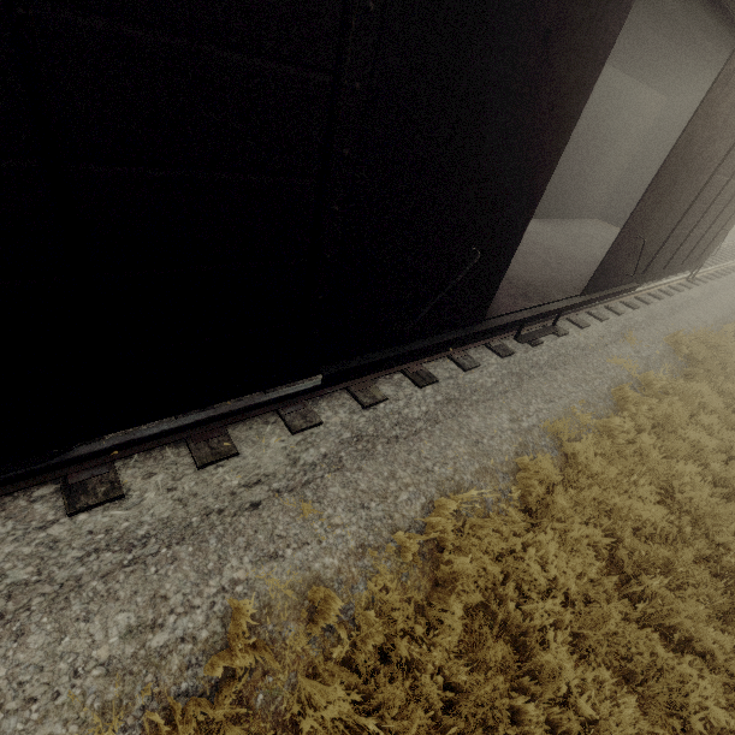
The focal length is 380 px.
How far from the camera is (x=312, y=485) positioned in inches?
161

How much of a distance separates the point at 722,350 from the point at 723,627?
25.0 ft

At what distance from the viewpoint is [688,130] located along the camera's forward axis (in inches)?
200

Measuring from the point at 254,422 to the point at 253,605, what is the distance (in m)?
1.87

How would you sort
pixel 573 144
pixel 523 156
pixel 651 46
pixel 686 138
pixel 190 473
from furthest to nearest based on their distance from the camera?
pixel 573 144 > pixel 651 46 > pixel 686 138 > pixel 190 473 > pixel 523 156

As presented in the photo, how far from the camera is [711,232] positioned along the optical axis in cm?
943

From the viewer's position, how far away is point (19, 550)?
2897 millimetres

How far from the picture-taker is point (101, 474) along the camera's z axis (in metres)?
3.45

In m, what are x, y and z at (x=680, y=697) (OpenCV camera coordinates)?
(2.84, 3.00, 3.45)

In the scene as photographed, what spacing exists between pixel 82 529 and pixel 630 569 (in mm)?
5730

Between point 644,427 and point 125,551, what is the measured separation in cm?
782

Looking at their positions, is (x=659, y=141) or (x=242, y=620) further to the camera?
(x=659, y=141)

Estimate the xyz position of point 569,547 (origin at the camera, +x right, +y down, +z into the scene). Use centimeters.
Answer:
(216, 194, 409)

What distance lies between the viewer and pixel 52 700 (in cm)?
242

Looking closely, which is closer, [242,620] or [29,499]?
[242,620]

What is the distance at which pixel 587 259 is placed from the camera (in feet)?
27.8

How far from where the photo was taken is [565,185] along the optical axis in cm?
1052

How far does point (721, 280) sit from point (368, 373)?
1804 centimetres

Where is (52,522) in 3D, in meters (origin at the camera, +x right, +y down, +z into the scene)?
(-2.56, 1.26, 3.10)

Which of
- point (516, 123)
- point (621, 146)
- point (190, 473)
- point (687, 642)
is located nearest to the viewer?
point (516, 123)

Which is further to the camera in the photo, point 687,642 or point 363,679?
point 687,642

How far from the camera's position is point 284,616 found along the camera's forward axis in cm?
317

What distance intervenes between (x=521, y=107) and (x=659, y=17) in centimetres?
554
